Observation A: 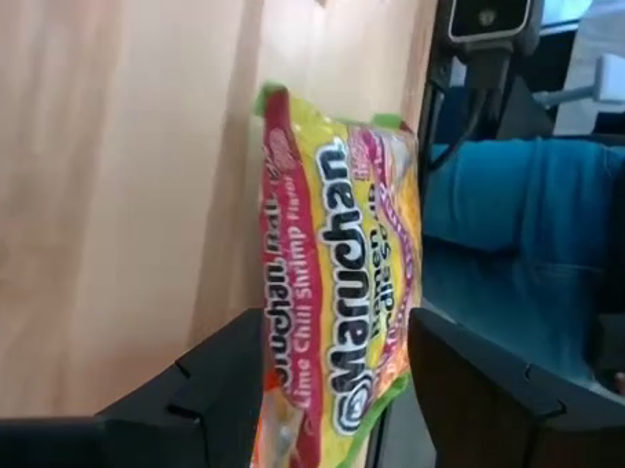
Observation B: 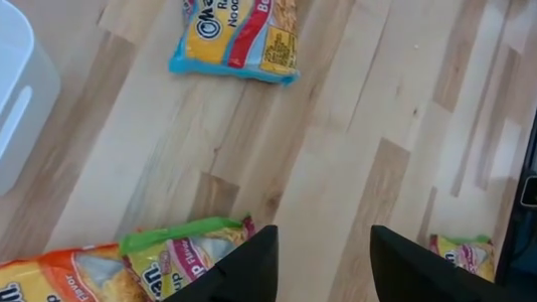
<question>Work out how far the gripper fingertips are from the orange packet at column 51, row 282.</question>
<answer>23.3 centimeters</answer>
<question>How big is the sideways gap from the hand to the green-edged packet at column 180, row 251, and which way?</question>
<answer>Left: 10.4 centimeters</answer>
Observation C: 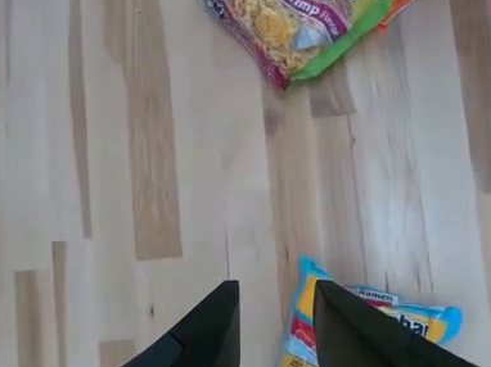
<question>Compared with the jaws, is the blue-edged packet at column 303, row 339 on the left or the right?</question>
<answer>Right</answer>
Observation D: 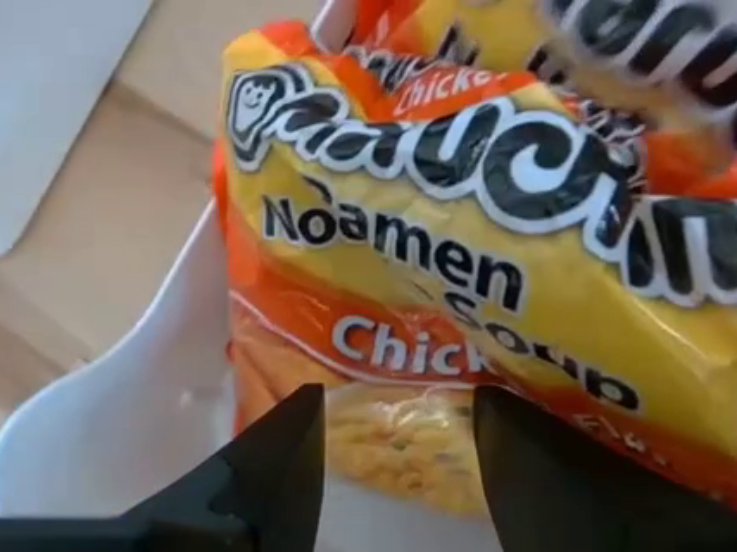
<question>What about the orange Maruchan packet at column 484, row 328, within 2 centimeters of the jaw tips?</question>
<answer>No</answer>
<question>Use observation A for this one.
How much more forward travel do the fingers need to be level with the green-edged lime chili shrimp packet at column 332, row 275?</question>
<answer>3.3 centimeters</answer>
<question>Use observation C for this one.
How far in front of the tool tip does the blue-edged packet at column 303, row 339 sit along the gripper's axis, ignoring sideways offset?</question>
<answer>18.7 centimeters</answer>
